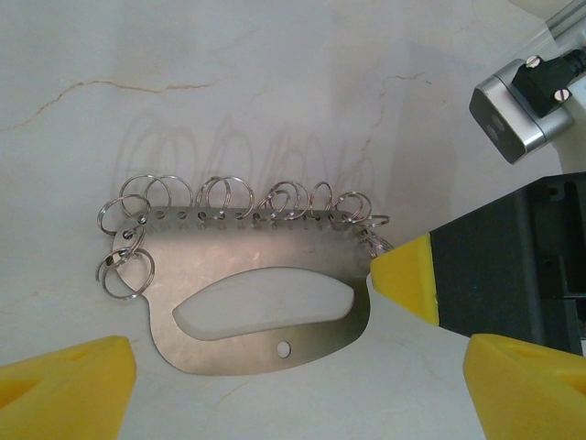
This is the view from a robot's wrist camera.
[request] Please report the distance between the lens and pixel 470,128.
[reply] 35.3 cm
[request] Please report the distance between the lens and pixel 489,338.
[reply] 8.5 cm
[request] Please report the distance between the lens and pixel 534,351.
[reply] 7.9 cm
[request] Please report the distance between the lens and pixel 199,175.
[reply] 19.1 cm
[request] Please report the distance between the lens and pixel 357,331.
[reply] 20.2 cm
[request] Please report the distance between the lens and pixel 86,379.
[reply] 7.5 cm
